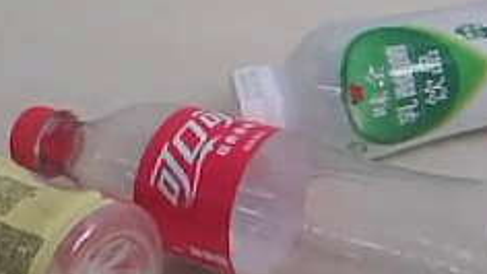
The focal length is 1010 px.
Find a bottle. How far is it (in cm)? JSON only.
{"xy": [60, 264], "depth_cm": 35.8}
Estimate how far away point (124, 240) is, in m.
0.380
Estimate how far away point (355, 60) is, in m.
0.437
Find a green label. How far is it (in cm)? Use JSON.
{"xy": [409, 79], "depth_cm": 43.7}
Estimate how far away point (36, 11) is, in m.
0.645
